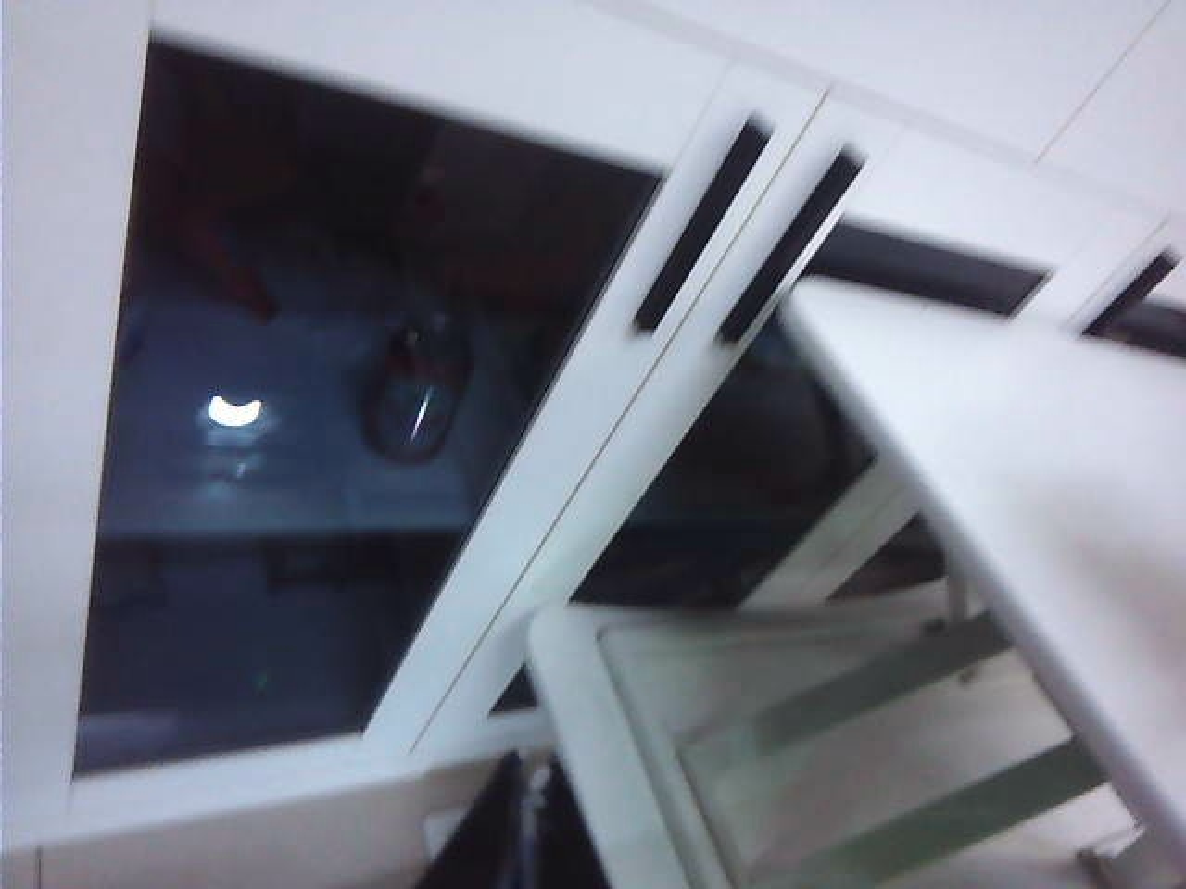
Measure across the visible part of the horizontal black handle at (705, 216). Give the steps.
Real span: about 14.9 cm
Endpoints: (640, 326), (761, 124)
Apparent span = sqrt((761 - 640)^2 + (326 - 124)^2) = 235 px
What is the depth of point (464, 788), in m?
1.057
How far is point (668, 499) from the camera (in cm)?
74.5
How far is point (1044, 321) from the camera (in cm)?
69.3
